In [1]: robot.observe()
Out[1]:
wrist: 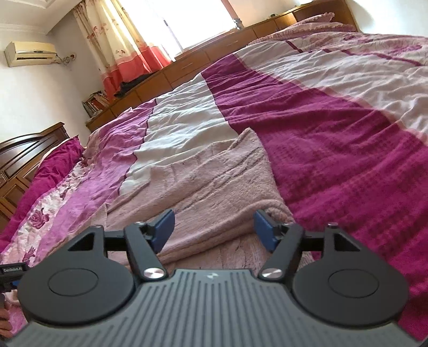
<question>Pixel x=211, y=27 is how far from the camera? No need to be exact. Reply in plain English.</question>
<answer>Measured from the camera, pixel x=211, y=27 is 2.2m away.</answer>
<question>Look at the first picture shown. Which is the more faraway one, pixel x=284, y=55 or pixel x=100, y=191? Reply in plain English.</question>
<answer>Of pixel x=284, y=55 and pixel x=100, y=191, the more distant from the viewpoint is pixel x=284, y=55.</answer>
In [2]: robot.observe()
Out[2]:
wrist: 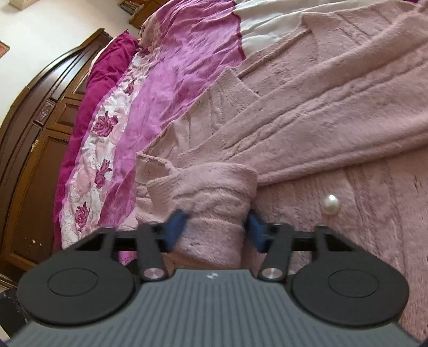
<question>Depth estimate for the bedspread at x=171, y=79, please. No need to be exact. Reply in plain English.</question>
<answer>From the viewpoint of this photo, the bedspread at x=171, y=79 is 0.4m away.</answer>
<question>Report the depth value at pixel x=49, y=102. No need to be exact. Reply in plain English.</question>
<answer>The distance between the lens and pixel x=49, y=102 is 0.9m.</answer>
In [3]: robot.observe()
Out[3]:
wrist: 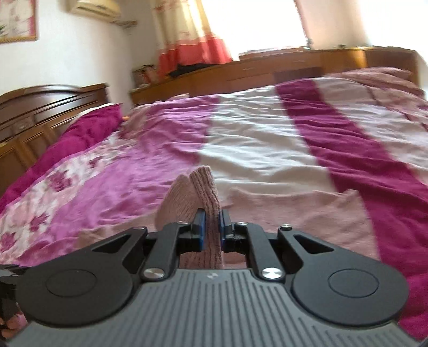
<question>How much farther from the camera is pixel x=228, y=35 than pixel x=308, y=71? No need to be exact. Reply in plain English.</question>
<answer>Seen from the camera, pixel x=228, y=35 lies further off than pixel x=308, y=71 by about 0.3m.</answer>
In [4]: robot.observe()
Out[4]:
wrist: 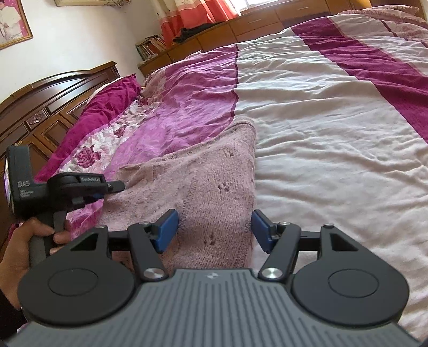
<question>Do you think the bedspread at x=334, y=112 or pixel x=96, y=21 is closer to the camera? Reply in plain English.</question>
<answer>The bedspread at x=334, y=112 and pixel x=96, y=21 differ in depth, and the closer of them is the bedspread at x=334, y=112.</answer>
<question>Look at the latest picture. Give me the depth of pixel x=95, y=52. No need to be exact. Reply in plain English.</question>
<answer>The distance between the lens and pixel x=95, y=52 is 1.5m.</answer>
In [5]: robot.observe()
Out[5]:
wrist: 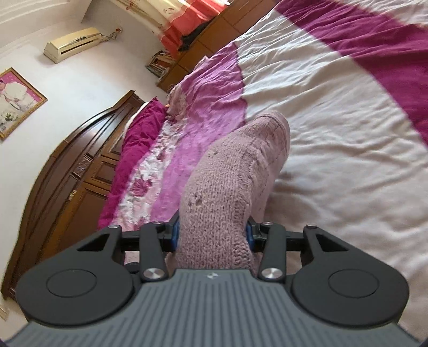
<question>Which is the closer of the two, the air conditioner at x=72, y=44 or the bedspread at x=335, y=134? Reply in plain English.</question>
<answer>Of the air conditioner at x=72, y=44 and the bedspread at x=335, y=134, nearest the camera position is the bedspread.</answer>
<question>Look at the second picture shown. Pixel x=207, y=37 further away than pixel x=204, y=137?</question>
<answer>Yes.</answer>
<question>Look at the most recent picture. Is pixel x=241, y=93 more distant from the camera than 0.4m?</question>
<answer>Yes.</answer>
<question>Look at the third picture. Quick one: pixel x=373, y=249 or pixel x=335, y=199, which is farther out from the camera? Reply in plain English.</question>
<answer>As for pixel x=335, y=199 and pixel x=373, y=249, the farther away is pixel x=335, y=199.</answer>
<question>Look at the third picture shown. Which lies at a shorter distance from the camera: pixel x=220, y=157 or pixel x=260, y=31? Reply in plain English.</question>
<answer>Comparing pixel x=220, y=157 and pixel x=260, y=31, the smaller distance from the camera belongs to pixel x=220, y=157.</answer>
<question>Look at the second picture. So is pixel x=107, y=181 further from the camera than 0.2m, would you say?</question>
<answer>Yes.</answer>
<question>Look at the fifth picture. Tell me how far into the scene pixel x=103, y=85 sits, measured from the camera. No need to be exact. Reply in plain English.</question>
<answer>The camera is separated from pixel x=103, y=85 by 1.7m.</answer>
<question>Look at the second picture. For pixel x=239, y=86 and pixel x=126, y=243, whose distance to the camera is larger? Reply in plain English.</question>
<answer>Seen from the camera, of pixel x=239, y=86 and pixel x=126, y=243 the further one is pixel x=239, y=86.</answer>
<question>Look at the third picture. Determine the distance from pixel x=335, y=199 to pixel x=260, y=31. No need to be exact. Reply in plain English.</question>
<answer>Pixel x=335, y=199 and pixel x=260, y=31 are 2.7m apart.</answer>
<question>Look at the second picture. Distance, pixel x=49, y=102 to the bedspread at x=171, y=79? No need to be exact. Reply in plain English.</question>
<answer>Between pixel x=49, y=102 and the bedspread at x=171, y=79, the distance is 1.1m.</answer>
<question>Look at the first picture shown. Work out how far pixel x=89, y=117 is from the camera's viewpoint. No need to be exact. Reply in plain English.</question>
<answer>Pixel x=89, y=117 is at a depth of 2.2m.</answer>
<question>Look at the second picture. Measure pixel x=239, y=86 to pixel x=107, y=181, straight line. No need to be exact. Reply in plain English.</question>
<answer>Pixel x=239, y=86 and pixel x=107, y=181 are 0.4m apart.</answer>
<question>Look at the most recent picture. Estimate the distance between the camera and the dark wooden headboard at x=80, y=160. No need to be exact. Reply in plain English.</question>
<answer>The distance from the camera to the dark wooden headboard at x=80, y=160 comes out to 1.2m.</answer>
